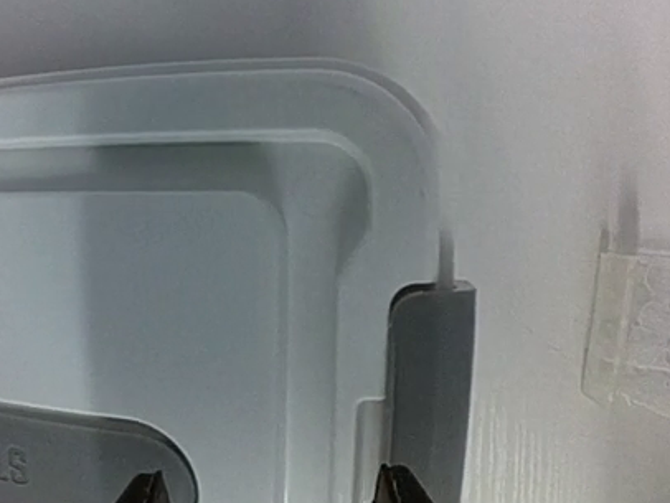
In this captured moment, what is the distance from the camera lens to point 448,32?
0.278m

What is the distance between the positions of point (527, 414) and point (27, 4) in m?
0.370

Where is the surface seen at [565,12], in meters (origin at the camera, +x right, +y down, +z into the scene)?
(0.128, -0.127, 0.273)

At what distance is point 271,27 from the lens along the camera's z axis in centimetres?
28.0

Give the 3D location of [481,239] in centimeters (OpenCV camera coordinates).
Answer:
(7.4, -0.5, 28.2)

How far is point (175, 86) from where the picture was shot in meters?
0.127

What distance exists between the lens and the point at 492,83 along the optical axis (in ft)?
0.911

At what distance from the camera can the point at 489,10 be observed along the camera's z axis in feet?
0.905

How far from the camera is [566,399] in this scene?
0.932ft

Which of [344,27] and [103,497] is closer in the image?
[103,497]

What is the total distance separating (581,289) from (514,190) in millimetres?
64

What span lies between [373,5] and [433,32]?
3.4 centimetres

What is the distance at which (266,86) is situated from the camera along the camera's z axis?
0.419ft

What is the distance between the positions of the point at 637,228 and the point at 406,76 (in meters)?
0.150

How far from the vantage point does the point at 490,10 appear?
0.276 meters

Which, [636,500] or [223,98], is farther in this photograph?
[636,500]

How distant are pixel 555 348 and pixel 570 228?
0.207 ft

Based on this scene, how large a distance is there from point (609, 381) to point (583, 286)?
2.22 inches

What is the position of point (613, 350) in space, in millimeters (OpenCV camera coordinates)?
(152, 55, 282)

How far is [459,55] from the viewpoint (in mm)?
278
